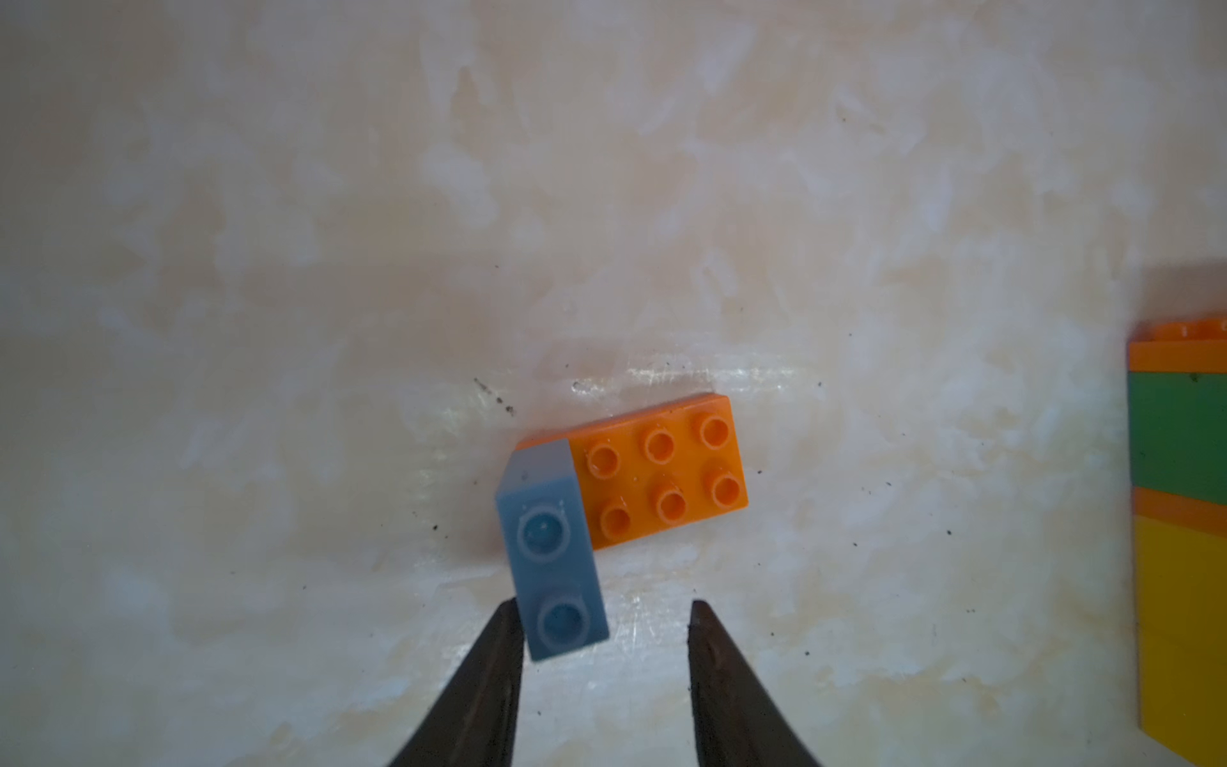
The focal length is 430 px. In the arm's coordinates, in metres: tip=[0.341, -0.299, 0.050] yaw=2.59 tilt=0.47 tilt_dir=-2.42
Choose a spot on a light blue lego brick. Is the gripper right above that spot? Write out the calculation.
Light blue lego brick: at (551, 551)
Spot straight below the gripper: (605, 618)
Error right in the image: about -0.013 m
Error up in the image: about 0.020 m
Image right, in the arm's axes = (cos(yaw), sin(yaw)) = (cos(2.59), sin(2.59)) = (-0.852, 0.524)
Image up, in the arm's axes = (-sin(yaw), cos(yaw)) = (-0.524, -0.852)
Move = error right * image right + error up * image up = -0.013 * (-0.852, 0.524) + 0.020 * (-0.524, -0.852) = (0.001, -0.024) m
Target = tip + move = (0.341, -0.299) + (0.001, -0.024) = (0.342, -0.323) m
Distance to move = sqrt(0.001^2 + (-0.024)^2) = 0.024 m
Lined up (within 0.02 m)? 0.024 >= 0.02, so no
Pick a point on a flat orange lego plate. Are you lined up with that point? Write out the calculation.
Flat orange lego plate: at (664, 473)
Spot straight below the gripper: (605, 618)
Error right in the image: about 0.021 m
Error up in the image: about 0.023 m
Image right, in the arm's axes = (cos(yaw), sin(yaw)) = (cos(2.59), sin(2.59)) = (-0.852, 0.524)
Image up, in the arm's axes = (-sin(yaw), cos(yaw)) = (-0.524, -0.852)
Move = error right * image right + error up * image up = 0.021 * (-0.852, 0.524) + 0.023 * (-0.524, -0.852) = (-0.030, -0.009) m
Target = tip + move = (0.341, -0.299) + (-0.030, -0.009) = (0.311, -0.308) m
Distance to move = sqrt((-0.030)^2 + (-0.009)^2) = 0.031 m
Lined up (within 0.02 m)? 0.031 >= 0.02, so no
